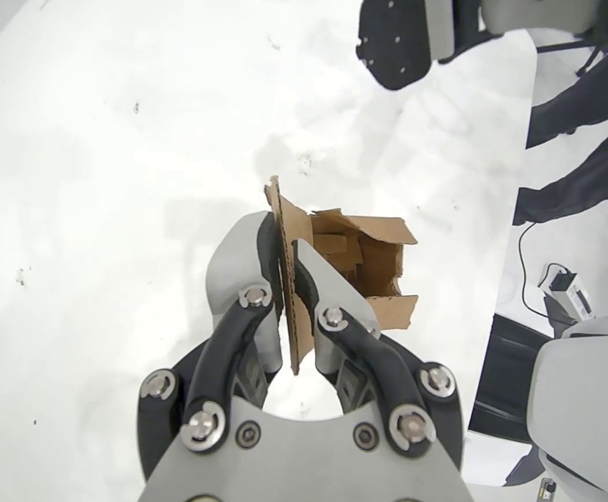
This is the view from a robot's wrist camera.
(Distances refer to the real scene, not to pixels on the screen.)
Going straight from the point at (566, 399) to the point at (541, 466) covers 73.4 centimeters.
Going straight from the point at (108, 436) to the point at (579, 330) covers 57.4 centimeters.
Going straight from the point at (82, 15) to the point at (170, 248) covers 24.5 centimeters.
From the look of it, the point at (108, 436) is 21.8 centimeters from the camera.
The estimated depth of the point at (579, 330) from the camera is 37.2 centimeters.
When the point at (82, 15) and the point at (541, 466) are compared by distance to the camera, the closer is the point at (82, 15).
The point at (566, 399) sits 30.9 centimeters from the camera.
